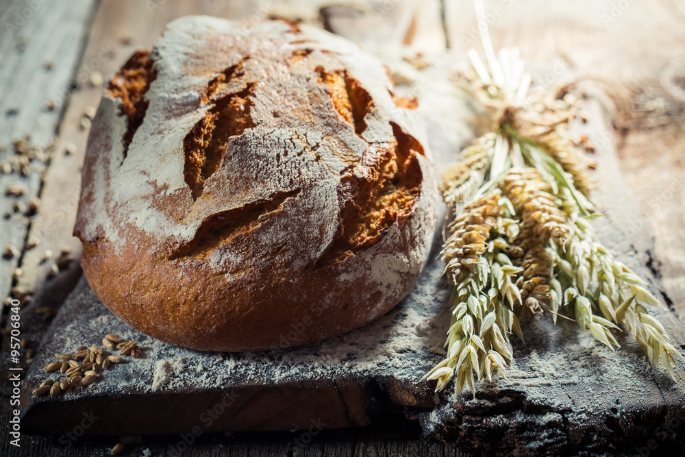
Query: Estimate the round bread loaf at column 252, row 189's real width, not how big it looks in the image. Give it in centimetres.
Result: Around 21.0 cm
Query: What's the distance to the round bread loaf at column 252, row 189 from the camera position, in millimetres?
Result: Around 421 mm
